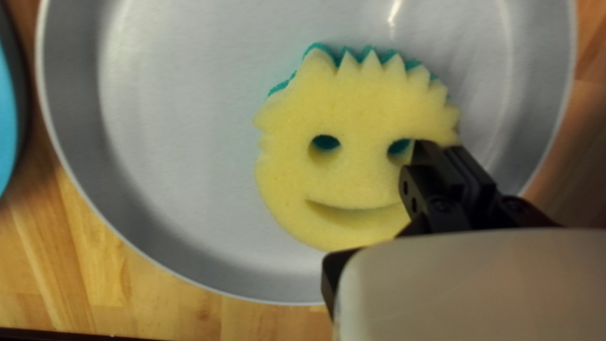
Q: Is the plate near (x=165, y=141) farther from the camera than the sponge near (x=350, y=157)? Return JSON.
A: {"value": true}
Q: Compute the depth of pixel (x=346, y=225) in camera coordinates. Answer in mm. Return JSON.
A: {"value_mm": 166}
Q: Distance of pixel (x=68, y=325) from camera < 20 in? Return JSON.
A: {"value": true}
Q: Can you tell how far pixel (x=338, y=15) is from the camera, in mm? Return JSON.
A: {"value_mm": 158}
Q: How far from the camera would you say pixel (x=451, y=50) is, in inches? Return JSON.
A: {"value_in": 6.5}
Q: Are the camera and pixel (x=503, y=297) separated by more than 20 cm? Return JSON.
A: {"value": false}
